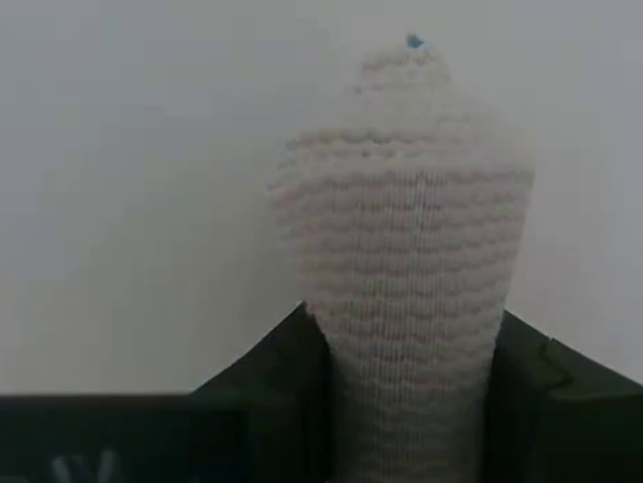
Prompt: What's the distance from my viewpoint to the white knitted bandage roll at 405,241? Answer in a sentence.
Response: The estimated depth of the white knitted bandage roll at 405,241 from the camera is 70 millimeters.

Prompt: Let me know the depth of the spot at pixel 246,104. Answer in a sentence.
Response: The estimated depth of the spot at pixel 246,104 from the camera is 113 millimeters.

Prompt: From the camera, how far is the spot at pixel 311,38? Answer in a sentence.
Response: The range from the camera to the spot at pixel 311,38 is 112 millimeters.

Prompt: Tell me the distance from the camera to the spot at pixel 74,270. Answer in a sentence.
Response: Measured from the camera, the spot at pixel 74,270 is 115 millimeters away.

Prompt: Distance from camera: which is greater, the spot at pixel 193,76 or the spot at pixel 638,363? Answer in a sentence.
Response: Of the spot at pixel 193,76 and the spot at pixel 638,363, the camera is farther from the spot at pixel 638,363.

